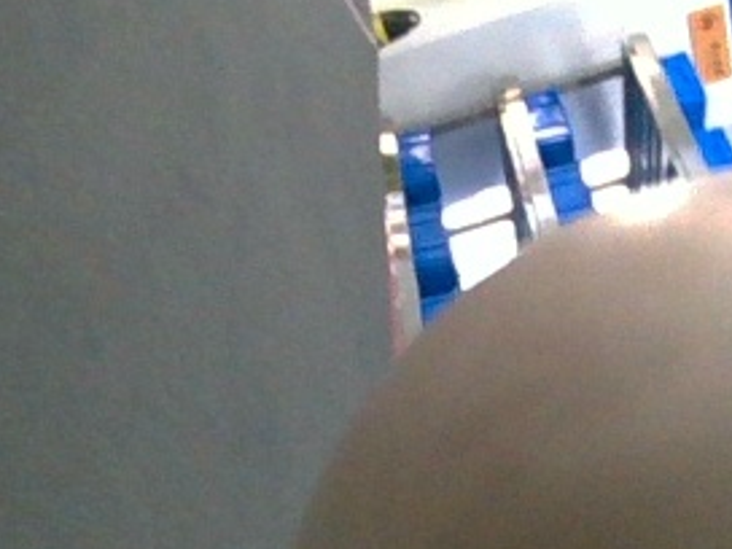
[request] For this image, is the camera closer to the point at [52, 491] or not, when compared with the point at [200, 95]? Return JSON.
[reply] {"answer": true}
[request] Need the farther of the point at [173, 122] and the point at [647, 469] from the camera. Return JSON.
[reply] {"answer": "point at [173, 122]"}
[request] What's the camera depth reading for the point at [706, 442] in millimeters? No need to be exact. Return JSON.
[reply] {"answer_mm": 65}
